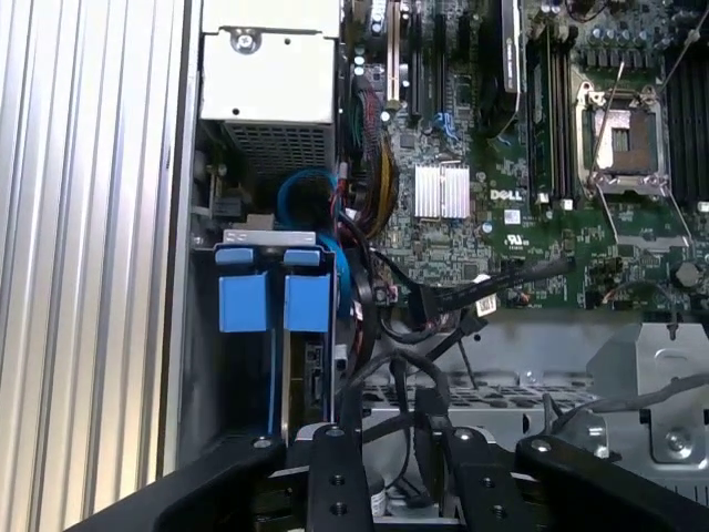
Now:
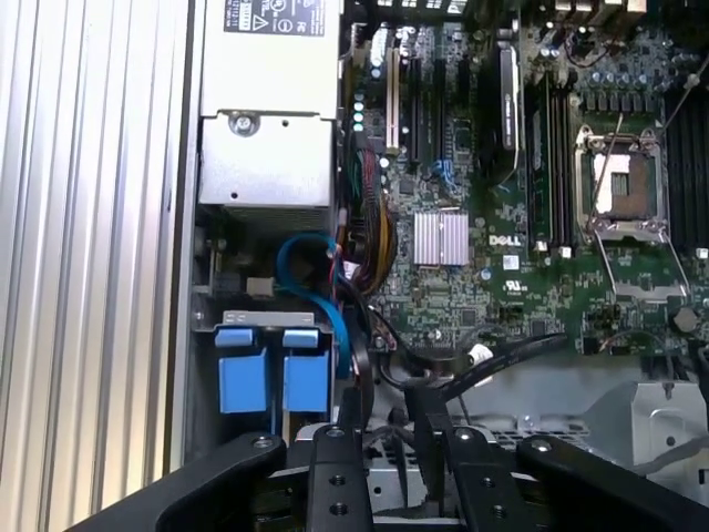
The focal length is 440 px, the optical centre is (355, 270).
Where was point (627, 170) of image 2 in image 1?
[628, 125]
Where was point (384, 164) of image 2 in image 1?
[385, 118]
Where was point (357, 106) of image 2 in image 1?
[358, 60]
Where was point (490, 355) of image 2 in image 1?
[492, 307]
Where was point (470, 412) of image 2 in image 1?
[473, 368]
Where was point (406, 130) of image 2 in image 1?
[406, 83]
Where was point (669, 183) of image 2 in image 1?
[670, 139]
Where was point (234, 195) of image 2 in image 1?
[235, 111]
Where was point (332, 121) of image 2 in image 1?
[335, 41]
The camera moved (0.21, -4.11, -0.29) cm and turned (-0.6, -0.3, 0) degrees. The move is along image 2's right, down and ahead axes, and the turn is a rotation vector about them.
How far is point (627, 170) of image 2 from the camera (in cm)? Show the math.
Match in image 1: (628, 125)
Lens distortion: small
With the camera's turn undone = (628, 125) rotated by (0.6, 0.3, 0) degrees = (632, 119)
Shift in y = 119 - 170 = -51 px
Pixels from centre = 119 - 270 = -151 px
Depth = (focal length × move down - pixels from centre × move ahead) / shift = (440 × (-4.11) - (-151) × (-0.29)) / (-51) = (-1808.4 - 43.79) / (-51) = -1852.19 / (-51) = 36.3 cm
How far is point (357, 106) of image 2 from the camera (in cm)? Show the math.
Match in image 1: (358, 60)
Lens distortion: small
With the camera's turn undone = (358, 60) rotated by (0.6, 0.3, 0) degrees = (360, 54)
Shift in y = 54 - 106 = -52 px
Pixels from centre = 54 - 270 = -216 px
Depth = (focal length × move down - pixels from centre × move ahead) / shift = (440 × (-4.11) - (-216) × (-0.29)) / (-52) = (-1808.4 - 62.64) / (-52) = -1871.04 / (-52) = 36.0 cm
